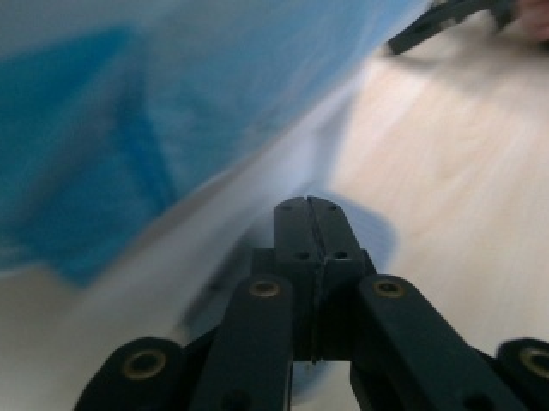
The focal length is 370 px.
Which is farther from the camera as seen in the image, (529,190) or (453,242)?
(529,190)

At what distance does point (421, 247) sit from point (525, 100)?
157 mm

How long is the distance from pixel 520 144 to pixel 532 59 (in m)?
0.116

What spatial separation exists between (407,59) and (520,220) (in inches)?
6.01

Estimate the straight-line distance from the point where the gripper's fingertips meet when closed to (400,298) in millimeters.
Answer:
49

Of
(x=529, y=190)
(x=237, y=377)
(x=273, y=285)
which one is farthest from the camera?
(x=529, y=190)

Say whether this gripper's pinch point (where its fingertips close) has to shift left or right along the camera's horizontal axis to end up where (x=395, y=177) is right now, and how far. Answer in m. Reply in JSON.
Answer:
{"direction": "right", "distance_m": 0.055}

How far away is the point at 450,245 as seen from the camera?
0.167 metres

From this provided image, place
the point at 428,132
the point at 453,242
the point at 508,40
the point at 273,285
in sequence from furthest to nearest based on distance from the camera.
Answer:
the point at 508,40, the point at 428,132, the point at 453,242, the point at 273,285

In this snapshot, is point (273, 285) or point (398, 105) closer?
point (273, 285)

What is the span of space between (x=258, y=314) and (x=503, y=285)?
13.5 cm

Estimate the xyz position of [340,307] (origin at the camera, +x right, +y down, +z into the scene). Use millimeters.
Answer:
(14, 22, 80)

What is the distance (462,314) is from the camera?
0.478 ft

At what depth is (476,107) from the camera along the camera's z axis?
239 millimetres

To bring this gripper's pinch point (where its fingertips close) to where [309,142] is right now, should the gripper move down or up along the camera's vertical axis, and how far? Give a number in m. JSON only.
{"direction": "up", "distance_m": 0.042}

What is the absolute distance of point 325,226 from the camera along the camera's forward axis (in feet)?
0.302

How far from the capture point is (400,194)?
0.186m

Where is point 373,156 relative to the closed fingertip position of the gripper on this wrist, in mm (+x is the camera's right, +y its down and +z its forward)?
(45, -34, 89)

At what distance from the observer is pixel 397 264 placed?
0.159m

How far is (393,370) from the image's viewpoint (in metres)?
0.057

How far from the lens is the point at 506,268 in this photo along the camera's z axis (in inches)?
6.31

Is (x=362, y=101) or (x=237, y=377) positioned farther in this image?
(x=362, y=101)

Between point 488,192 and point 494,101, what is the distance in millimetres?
89

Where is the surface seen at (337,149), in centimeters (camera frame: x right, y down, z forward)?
(3.4, -3.1, 20.5)

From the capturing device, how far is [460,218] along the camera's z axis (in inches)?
6.99

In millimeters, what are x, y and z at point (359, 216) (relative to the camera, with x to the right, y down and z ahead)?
(40, 5, 175)

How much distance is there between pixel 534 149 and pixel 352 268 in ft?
0.639
